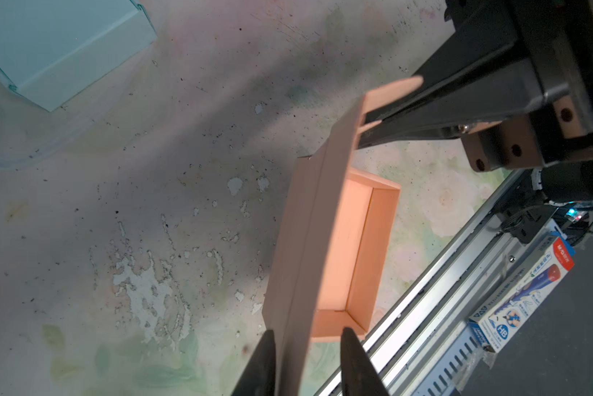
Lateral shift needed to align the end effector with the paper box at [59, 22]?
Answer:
left by 25.5cm
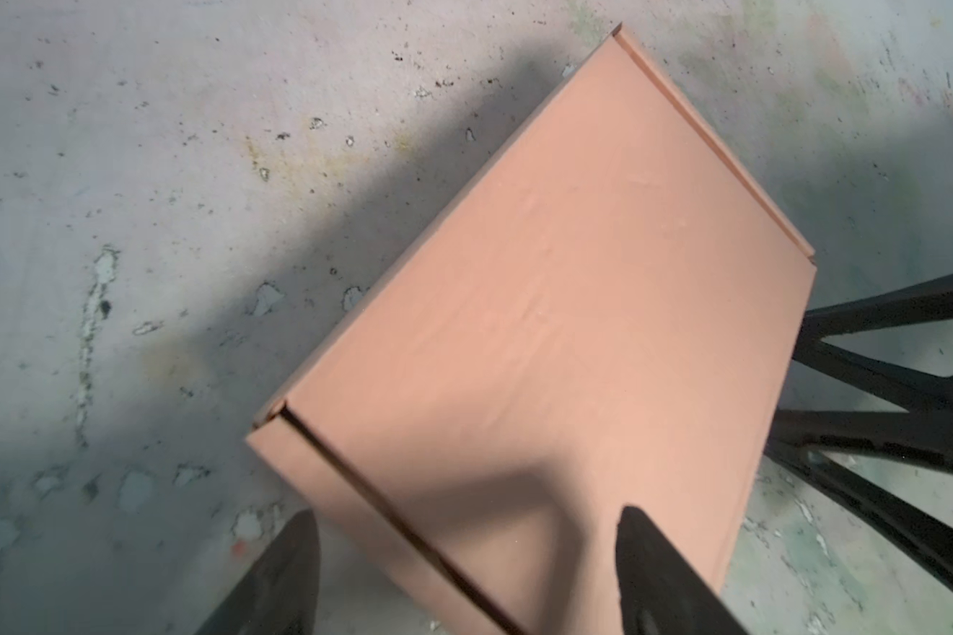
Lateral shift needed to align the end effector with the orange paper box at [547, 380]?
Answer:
right by 2.0cm
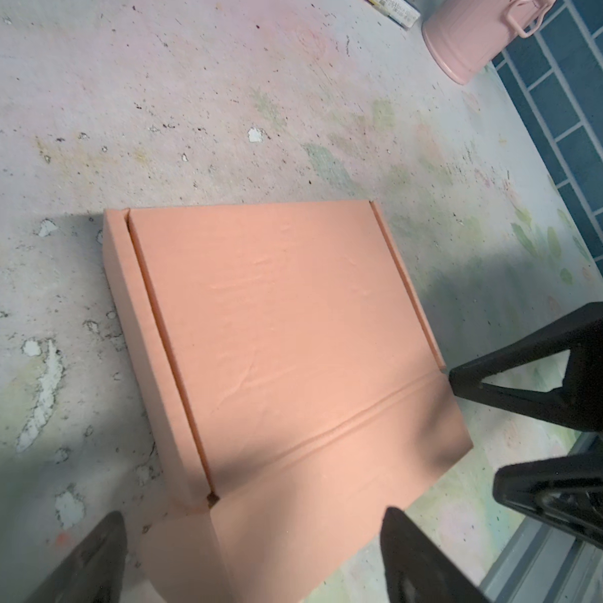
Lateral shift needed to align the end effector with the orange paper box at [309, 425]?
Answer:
right by 2.5cm
